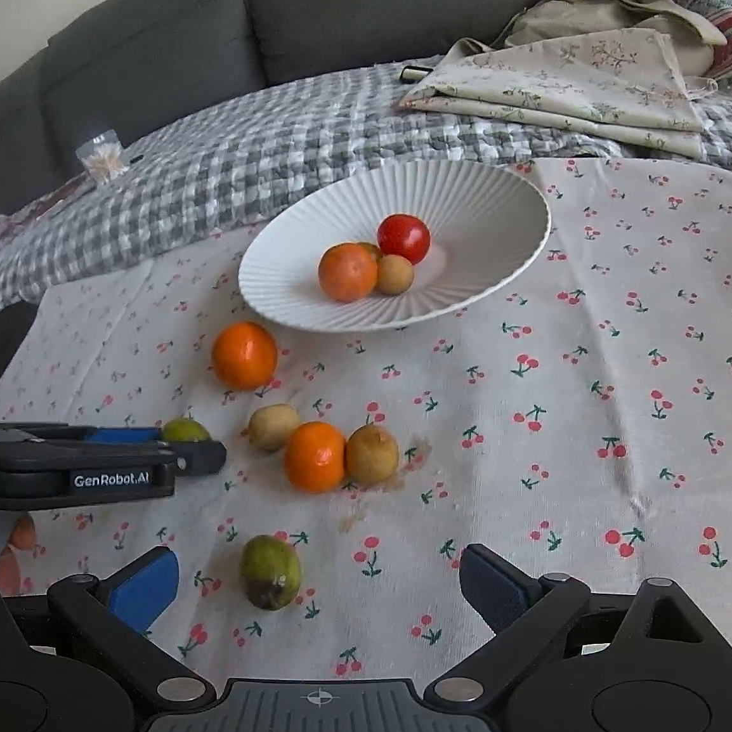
If I flick the white ribbed bowl located at 487,220 sideways toward whichever left-or-right border of the image is closest, does it go left or right? right
Because of the white ribbed bowl located at 487,220, which side of the frame is the safe lane, right or left? left
If the image centre were the origin and the x-axis pointed left, would the cherry-print cloth located at 621,418's x value be positive or negative? negative
